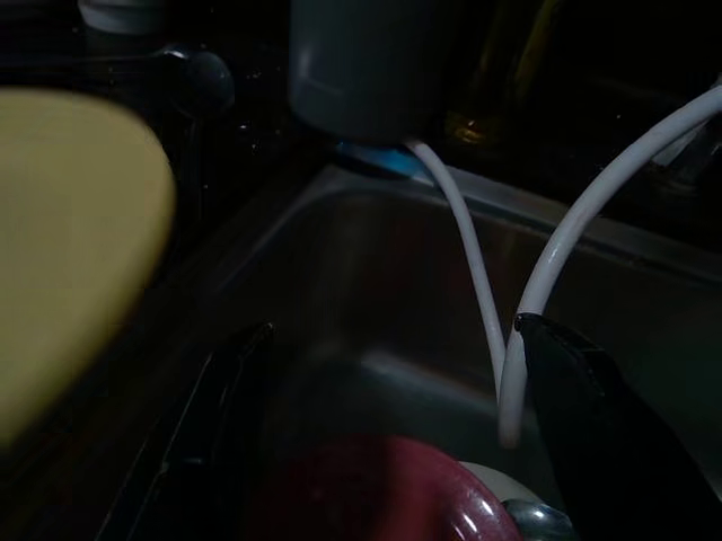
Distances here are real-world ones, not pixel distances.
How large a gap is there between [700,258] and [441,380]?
209 mm

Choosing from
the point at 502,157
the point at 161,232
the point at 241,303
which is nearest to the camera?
the point at 161,232

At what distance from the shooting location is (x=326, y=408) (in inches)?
15.08

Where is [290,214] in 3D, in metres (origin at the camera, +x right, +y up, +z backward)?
(-0.045, 0.031, -0.296)

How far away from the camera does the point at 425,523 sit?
0.301m

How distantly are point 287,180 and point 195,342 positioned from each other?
120 mm

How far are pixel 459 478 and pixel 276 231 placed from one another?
0.685 feet

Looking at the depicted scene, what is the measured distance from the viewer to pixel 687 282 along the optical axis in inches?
11.56

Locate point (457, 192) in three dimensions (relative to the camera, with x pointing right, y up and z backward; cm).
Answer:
(6.7, 4.9, -31.4)

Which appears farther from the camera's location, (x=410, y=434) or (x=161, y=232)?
(x=410, y=434)

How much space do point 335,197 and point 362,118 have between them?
56mm

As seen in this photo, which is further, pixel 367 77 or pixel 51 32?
pixel 51 32

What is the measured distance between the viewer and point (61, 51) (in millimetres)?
371

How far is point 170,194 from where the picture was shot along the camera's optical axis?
0.538ft

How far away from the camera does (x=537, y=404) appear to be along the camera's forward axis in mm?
100

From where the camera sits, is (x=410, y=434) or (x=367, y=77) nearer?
(x=367, y=77)

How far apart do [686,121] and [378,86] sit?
0.166 meters

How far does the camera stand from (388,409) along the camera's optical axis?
1.276 feet

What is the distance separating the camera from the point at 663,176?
32.1cm

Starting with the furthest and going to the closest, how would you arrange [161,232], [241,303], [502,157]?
[502,157], [241,303], [161,232]

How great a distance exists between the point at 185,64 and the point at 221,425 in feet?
1.068

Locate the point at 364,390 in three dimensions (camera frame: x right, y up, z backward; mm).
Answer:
(5, -111, -397)

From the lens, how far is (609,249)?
0.987 ft
